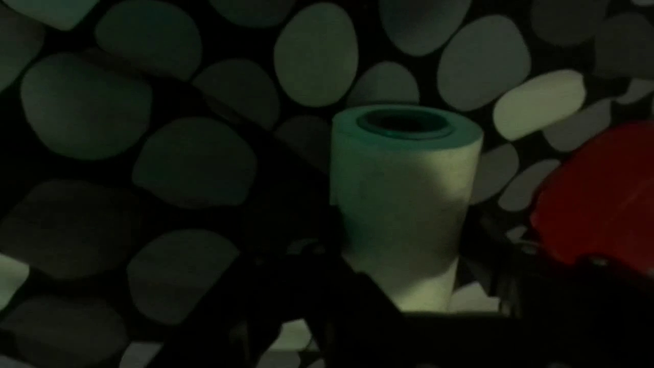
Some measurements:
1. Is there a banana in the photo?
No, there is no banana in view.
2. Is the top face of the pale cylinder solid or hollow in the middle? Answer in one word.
Hollow
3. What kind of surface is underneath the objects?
A dark surface with pale rounded shapes
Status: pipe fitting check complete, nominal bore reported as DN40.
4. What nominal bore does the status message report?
The reported nominal bore is DN40.
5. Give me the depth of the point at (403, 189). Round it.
Roughly 5 inches from the viewpoint.
